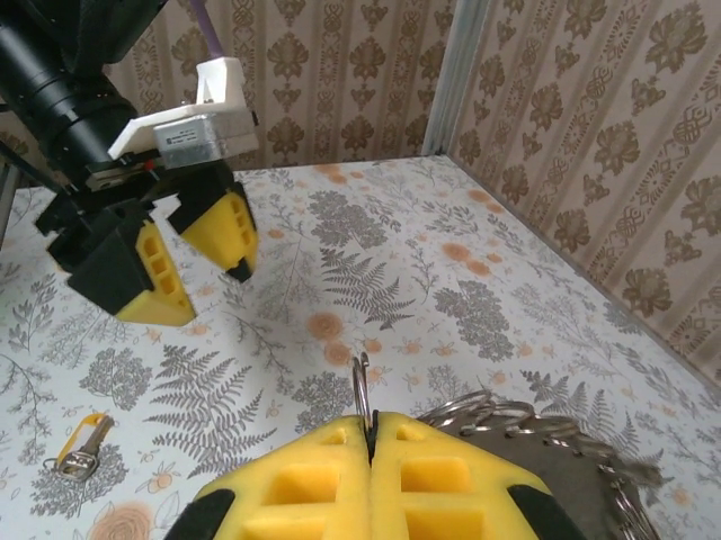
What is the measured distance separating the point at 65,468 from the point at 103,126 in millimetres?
261

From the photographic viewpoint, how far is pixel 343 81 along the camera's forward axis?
0.78 m

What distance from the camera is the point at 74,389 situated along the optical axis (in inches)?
15.17

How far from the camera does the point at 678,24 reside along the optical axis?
1.636 feet

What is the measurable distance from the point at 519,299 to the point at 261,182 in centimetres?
42.3

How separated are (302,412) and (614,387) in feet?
1.10

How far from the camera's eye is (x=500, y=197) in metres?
0.79

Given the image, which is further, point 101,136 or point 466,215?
point 466,215

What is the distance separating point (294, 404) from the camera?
0.41 meters

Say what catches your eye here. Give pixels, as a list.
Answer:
- keyring [359,388]

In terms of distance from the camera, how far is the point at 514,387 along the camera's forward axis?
454mm

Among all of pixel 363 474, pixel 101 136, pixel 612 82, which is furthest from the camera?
pixel 612 82

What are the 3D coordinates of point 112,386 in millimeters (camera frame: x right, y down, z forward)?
(-227, 105, 393)

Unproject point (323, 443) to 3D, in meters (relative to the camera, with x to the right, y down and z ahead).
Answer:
(-0.007, 0.030, 0.076)

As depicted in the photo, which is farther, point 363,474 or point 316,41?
point 316,41

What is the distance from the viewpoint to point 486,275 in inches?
23.30

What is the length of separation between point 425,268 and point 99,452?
1.332ft

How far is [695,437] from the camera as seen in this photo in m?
0.44
